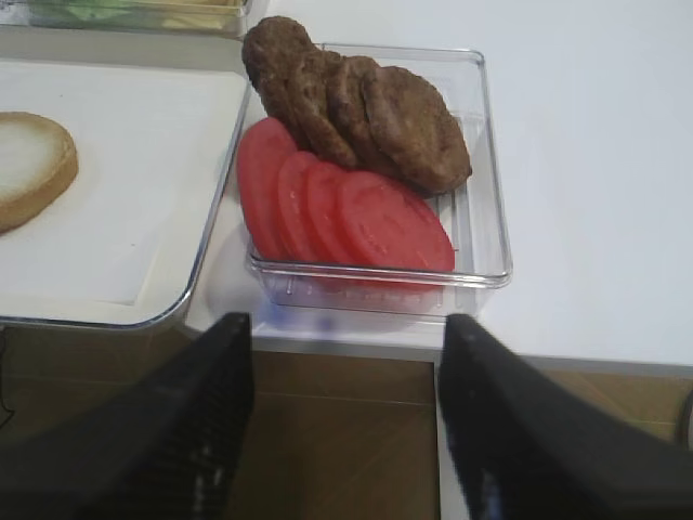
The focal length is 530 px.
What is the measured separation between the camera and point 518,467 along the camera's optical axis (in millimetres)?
74

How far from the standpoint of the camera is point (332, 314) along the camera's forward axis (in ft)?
0.98

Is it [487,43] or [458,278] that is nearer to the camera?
[458,278]

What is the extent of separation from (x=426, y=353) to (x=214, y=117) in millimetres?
233

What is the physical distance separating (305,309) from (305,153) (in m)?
0.09

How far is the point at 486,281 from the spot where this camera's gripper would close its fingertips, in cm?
14.9

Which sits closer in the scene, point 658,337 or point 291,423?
point 658,337

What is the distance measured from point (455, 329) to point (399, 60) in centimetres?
30.3

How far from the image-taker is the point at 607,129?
39.7 centimetres

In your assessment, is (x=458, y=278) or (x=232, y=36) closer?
(x=458, y=278)

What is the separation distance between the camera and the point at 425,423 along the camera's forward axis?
1069 millimetres

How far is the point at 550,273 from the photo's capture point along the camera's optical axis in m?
0.32

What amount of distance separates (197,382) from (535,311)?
0.840ft

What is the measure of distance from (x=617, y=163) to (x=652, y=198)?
36 mm

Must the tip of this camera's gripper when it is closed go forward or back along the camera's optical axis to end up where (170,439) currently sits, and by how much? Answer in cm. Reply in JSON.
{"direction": "back", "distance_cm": 5.2}

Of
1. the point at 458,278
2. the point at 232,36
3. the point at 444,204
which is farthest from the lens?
the point at 232,36

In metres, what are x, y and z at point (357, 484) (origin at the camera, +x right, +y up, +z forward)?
(0.016, -0.454, 1.002)

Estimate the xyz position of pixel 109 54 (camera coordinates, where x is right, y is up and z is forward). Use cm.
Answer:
(-19.0, 15.0, 42.3)

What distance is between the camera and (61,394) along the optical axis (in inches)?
40.55

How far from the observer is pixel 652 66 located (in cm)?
44.6

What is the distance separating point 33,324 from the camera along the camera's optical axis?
26.5 centimetres

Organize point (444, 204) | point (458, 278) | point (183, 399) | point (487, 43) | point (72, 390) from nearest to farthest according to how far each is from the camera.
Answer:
point (183, 399) < point (458, 278) < point (444, 204) < point (487, 43) < point (72, 390)

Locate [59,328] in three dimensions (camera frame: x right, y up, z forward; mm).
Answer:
(-145, -42, 265)

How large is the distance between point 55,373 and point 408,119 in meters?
1.01

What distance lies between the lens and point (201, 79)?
1.375 ft

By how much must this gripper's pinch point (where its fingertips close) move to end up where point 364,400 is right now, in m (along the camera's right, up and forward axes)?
(0.031, -0.299, 0.972)

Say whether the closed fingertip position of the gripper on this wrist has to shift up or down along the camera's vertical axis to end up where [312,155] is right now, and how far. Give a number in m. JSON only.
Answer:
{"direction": "up", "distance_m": 0.077}
